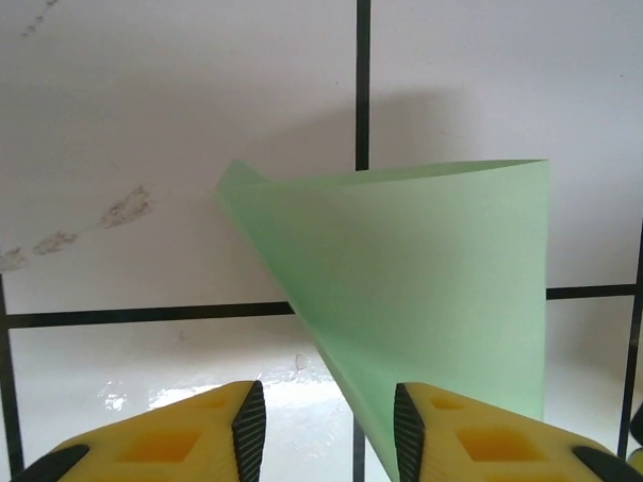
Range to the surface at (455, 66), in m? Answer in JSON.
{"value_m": 0.123}
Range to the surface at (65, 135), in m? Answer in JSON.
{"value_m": 0.109}
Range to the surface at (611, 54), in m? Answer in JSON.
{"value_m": 0.130}
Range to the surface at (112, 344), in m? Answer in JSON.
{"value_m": 0.118}
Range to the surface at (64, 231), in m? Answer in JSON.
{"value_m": 0.112}
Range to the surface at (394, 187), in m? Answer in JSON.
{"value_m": 0.121}
